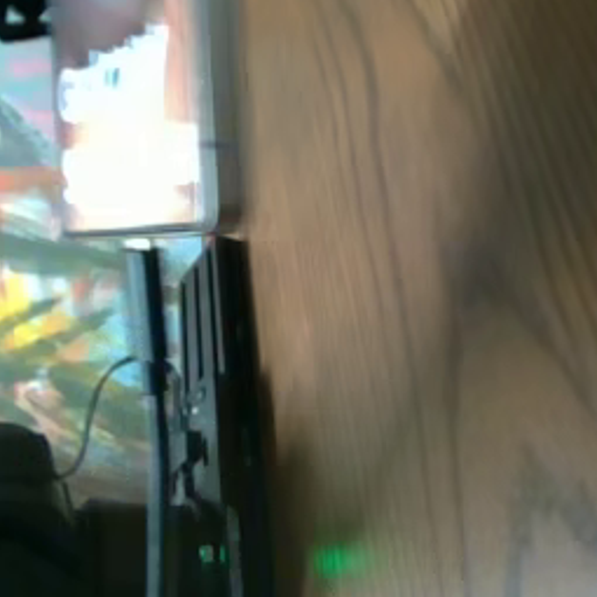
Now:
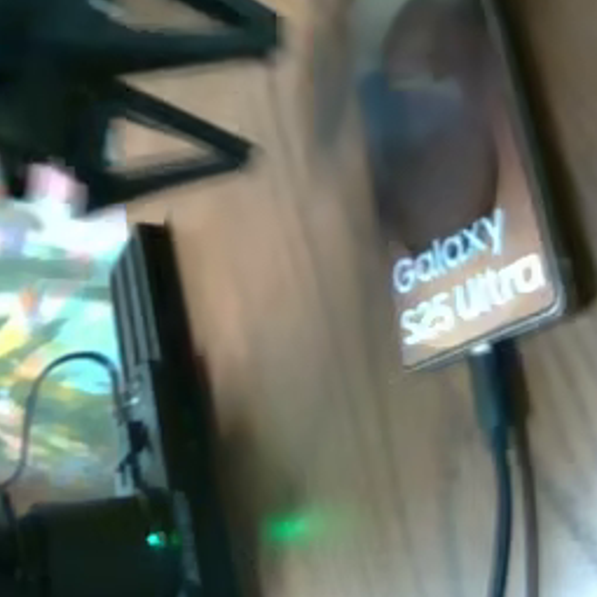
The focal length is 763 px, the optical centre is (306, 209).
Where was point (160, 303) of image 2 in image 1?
[229, 316]
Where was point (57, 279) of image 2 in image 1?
[110, 271]
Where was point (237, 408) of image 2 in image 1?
[298, 432]
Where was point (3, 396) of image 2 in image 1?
[41, 376]
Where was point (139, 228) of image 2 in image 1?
[216, 241]
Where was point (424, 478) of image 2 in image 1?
[494, 539]
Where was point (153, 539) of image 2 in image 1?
[203, 552]
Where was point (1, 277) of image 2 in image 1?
[58, 261]
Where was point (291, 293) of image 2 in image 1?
[370, 330]
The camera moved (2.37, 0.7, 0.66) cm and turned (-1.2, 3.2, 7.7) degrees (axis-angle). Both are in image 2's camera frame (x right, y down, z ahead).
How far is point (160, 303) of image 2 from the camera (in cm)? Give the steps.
Match in image 1: (229, 316)
Lens distortion: small
Without the rotation = (229, 316) rotated by (1.2, -3.2, -7.7) degrees = (200, 313)
Parallax in x = 200 - 160 = 40 px
Pixels from centre = 200 - 306 = -106 px
Depth = (focal length * move right - pixels from centre * move ahead) / parallax = (763 * 2.37 - (-106) * 0.66) / 40 = (1808.31 - (-69.96)) / 40 = 1878.27 / 40 = 47.0 cm
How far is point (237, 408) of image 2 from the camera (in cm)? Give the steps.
Match in image 1: (298, 432)
Lens distortion: small
Without the rotation = (298, 432) rotated by (1.2, -3.2, -7.7) degrees = (284, 417)
Parallax in x = 284 - 237 = 47 px
Pixels from centre = 284 - 306 = -22 px
Depth = (focal length * move right - pixels from centre * move ahead) / parallax = (763 * 2.37 - (-22) * 0.66) / 47 = (1808.31 - (-14.52)) / 47 = 1822.83 / 47 = 38.8 cm
